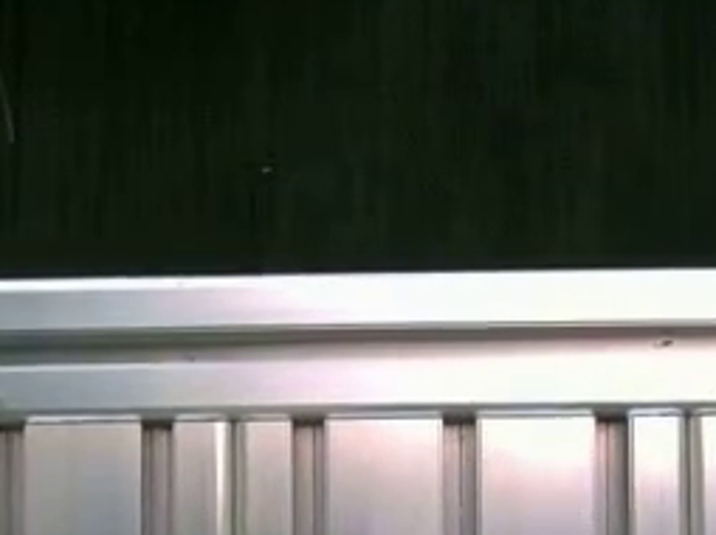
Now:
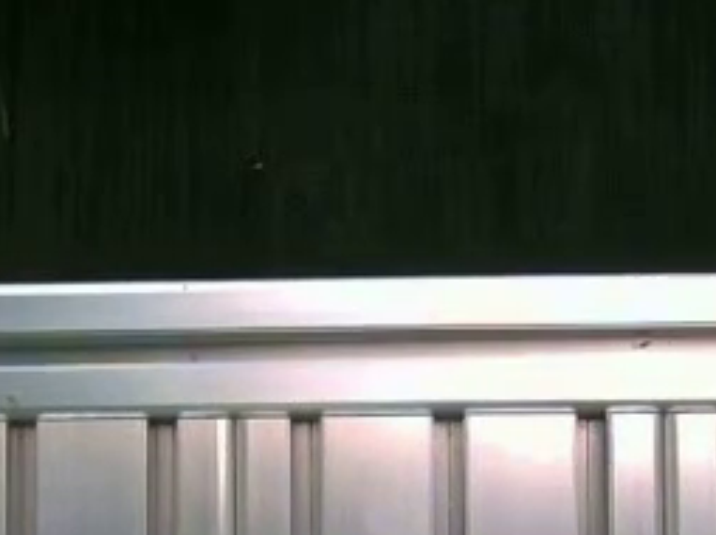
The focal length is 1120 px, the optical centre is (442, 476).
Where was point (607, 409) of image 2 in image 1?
[628, 412]
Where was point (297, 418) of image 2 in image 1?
[300, 421]
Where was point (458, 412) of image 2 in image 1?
[469, 415]
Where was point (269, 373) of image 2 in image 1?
[270, 373]
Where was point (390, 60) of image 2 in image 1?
[398, 63]
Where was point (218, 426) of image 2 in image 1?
[216, 430]
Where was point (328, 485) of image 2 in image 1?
[332, 493]
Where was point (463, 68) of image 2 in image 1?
[472, 71]
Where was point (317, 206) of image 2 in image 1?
[324, 211]
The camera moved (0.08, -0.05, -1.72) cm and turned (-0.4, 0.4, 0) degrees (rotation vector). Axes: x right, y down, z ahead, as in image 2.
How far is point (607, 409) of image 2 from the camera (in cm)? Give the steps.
Match in image 1: (628, 412)
Lens distortion: small
With the camera's turn undone = (628, 412) rotated by (0.4, -0.4, 0) degrees = (620, 404)
Disparity in x = 620 - 607 = 13 px
Pixels from centre = 620 - 442 = 178 px
Depth = (focal length × move right - pixels from centre × move ahead) / disparity = (1120 × 0.08 - 178 × (-1.72)) / 13 = (89.6 - (-306.16)) / 13 = 395.76 / 13 = 30.4 cm
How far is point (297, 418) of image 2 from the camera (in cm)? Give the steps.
Match in image 1: (300, 421)
Lens distortion: small
With the camera's turn undone = (300, 421) rotated by (0.4, -0.4, 0) degrees = (292, 413)
Disparity in x = 292 - 297 = -5 px, too small to triangulate
Estimated depth ≈ 30.8 cm
